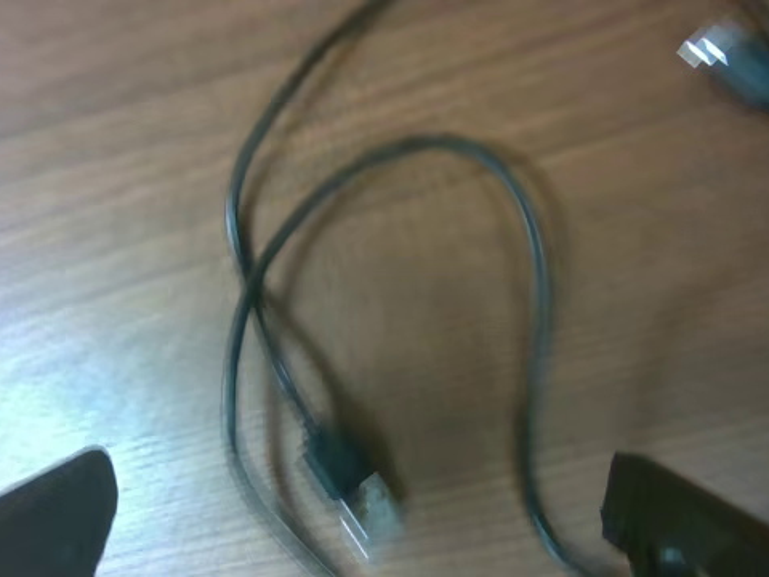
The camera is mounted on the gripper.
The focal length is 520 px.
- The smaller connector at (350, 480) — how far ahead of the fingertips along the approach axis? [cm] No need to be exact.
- Still 2 centimeters.
